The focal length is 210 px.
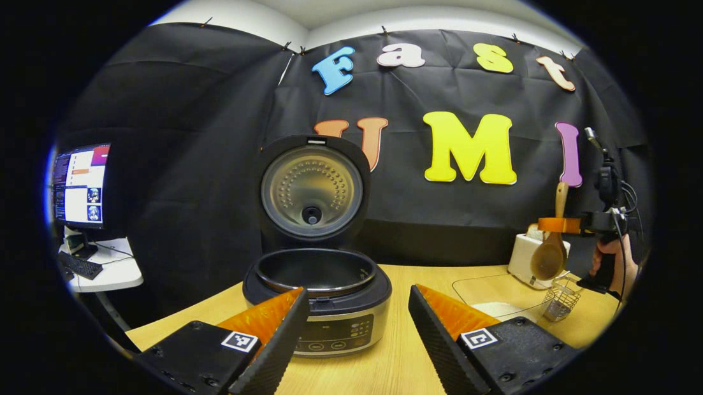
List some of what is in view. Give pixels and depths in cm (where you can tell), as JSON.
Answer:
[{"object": "tabletop", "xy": [387, 376]}, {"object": "wire chopstick holder", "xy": [559, 299]}, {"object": "rice cooker", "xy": [317, 299], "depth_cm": 19.4}]

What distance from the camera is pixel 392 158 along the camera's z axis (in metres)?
0.69

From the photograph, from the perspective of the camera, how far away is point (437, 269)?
1.931ft

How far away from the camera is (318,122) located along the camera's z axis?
83.2cm

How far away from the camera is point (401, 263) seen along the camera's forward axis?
668 mm

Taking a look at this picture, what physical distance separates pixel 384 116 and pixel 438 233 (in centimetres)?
52.7

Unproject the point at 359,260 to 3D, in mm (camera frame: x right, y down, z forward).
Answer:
(13, 120, 326)

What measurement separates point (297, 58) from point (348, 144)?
1.09m

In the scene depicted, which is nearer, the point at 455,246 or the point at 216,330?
the point at 216,330

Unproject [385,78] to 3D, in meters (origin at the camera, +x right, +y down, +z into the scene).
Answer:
(0.137, -0.585, 0.719)

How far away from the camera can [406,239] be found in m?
0.65

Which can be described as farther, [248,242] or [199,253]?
[248,242]

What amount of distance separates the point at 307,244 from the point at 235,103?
846 millimetres

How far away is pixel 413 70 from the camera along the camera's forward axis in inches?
25.79

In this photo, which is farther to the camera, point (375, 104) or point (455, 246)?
point (375, 104)

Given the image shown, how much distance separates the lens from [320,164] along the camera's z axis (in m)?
0.35

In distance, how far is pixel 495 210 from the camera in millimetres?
532

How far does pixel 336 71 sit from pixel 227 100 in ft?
1.78
